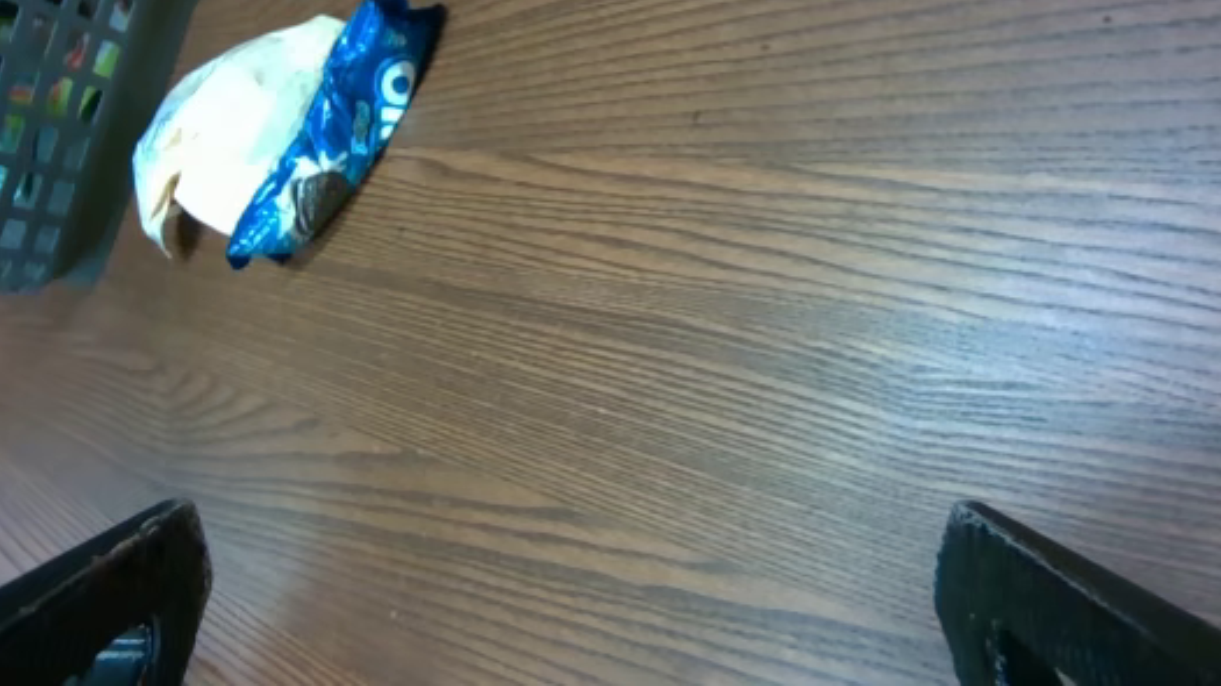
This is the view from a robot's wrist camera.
> Say the depth of the blue packet. Answer in m. Digits only.
0.416
> Edge to edge, how wide is the blue packet? Answer in m. Digits only.
0.044
> What's the physical length of the blue packet? Answer in m. Digits only.
0.166
